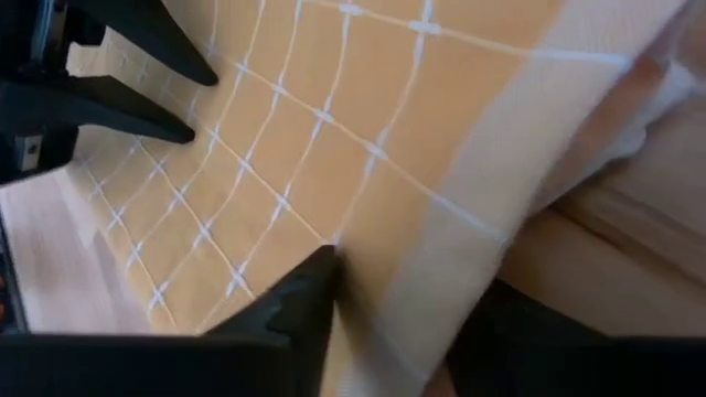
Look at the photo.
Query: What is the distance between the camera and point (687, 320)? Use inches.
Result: I'd estimate 2.9in.
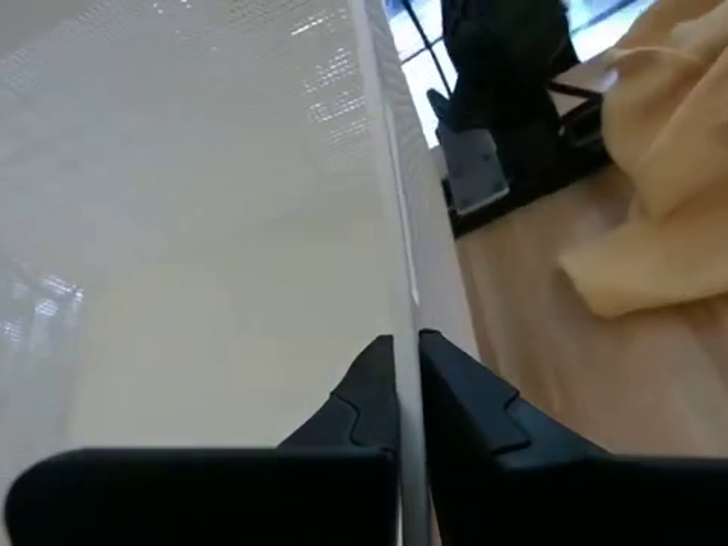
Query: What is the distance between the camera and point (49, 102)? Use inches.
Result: I'd estimate 8.6in.
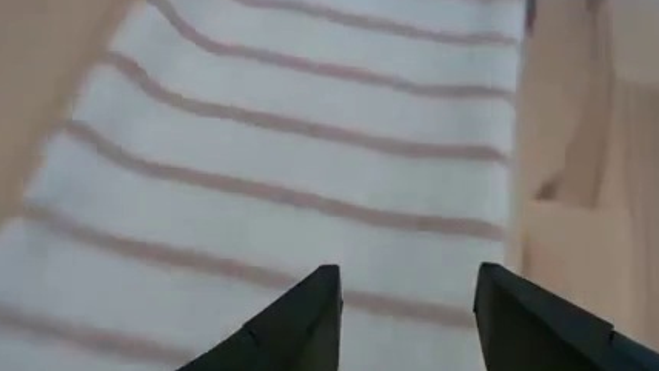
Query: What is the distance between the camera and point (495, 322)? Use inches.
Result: I'd estimate 3.6in.
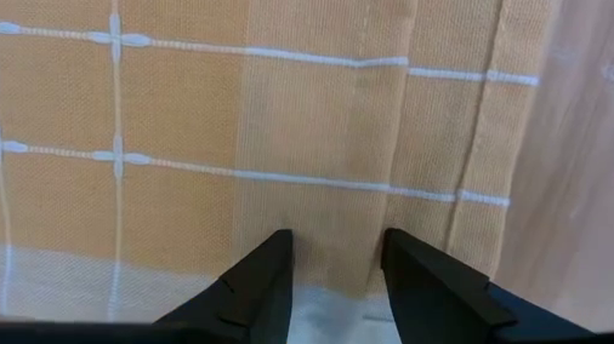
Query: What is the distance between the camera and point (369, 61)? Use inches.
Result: I'd estimate 4.0in.
